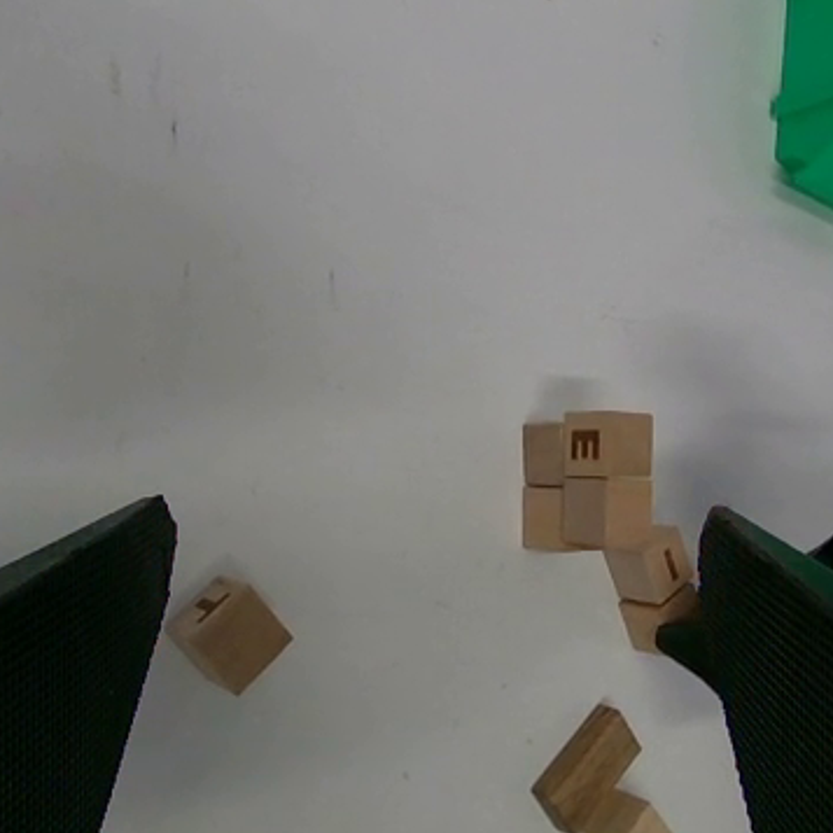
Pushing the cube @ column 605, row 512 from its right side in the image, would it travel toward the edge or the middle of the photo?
The middle.
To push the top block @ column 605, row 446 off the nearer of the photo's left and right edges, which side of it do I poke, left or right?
Left.
